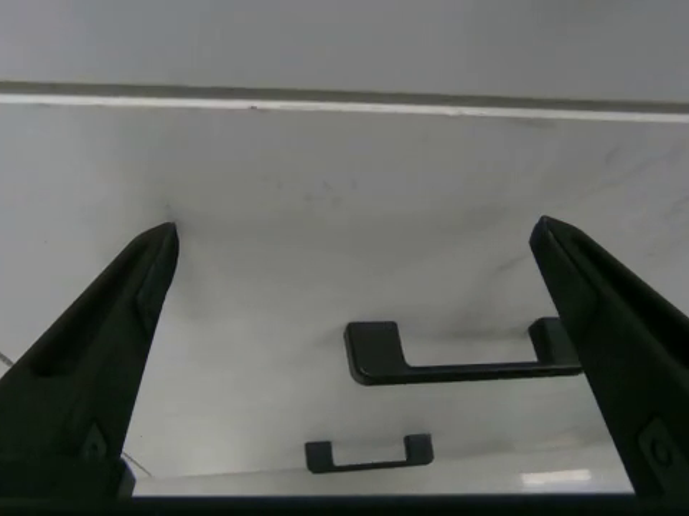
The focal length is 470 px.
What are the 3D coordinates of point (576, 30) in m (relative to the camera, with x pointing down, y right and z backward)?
(-0.044, 0.044, -0.092)

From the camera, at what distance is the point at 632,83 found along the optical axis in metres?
0.10

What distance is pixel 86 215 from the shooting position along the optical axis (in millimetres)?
117

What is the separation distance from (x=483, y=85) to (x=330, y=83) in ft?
0.10

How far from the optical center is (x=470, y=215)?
134 millimetres

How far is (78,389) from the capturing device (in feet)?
0.25

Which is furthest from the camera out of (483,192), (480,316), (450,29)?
(480,316)

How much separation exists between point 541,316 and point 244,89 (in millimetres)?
159

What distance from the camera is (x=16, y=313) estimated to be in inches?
5.95

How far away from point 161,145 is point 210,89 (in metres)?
0.02

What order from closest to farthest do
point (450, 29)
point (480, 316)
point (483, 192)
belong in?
point (450, 29)
point (483, 192)
point (480, 316)

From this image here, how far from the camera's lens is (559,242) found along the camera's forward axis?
119 millimetres

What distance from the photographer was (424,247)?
14.7cm

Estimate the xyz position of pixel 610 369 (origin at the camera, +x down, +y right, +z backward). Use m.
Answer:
(0.023, 0.055, -0.099)

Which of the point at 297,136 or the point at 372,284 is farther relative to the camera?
the point at 372,284

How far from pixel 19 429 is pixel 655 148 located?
14.8 centimetres

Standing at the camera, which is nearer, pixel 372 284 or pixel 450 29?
pixel 450 29

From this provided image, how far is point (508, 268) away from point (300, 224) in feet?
0.26

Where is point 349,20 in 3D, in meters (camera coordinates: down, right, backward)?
(-0.043, 0.001, -0.085)

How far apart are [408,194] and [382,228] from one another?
0.053ft

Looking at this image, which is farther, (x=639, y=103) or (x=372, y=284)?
(x=372, y=284)

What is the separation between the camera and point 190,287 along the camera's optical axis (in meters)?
0.15

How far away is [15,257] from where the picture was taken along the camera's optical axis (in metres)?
0.13
